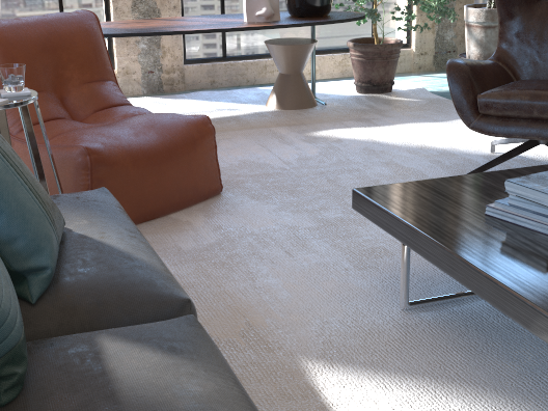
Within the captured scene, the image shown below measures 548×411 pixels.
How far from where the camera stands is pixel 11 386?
1607mm

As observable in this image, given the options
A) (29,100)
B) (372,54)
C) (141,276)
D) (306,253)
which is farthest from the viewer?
(372,54)

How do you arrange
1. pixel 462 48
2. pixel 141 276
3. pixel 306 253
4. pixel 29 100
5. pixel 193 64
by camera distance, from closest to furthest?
pixel 141 276
pixel 29 100
pixel 306 253
pixel 193 64
pixel 462 48

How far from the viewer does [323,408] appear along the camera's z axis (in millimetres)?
2269

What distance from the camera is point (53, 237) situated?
6.98 ft

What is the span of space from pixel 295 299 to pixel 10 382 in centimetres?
141

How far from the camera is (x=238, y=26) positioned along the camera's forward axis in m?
5.38

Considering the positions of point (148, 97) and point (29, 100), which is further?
point (148, 97)

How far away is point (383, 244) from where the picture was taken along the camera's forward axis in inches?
133

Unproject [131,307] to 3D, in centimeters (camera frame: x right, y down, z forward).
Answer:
(-32, 23, 205)

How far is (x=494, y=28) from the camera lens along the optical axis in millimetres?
6428

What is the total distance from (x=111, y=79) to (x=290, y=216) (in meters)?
1.13

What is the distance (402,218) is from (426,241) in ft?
0.55

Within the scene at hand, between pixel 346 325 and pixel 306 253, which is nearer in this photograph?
pixel 346 325

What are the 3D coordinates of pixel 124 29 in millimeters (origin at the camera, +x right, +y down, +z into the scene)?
(-857, -1003, 5331)

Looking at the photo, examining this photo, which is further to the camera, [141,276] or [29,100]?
[29,100]

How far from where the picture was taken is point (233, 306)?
2875mm

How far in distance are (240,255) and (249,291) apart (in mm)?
342

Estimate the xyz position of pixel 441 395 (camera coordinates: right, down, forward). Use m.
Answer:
(0.43, 0.48, 2.31)

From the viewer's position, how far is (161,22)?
5.64m

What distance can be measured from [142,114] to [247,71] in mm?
2596

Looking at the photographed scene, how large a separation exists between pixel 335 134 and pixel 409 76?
1975 mm

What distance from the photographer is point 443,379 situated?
2.39m
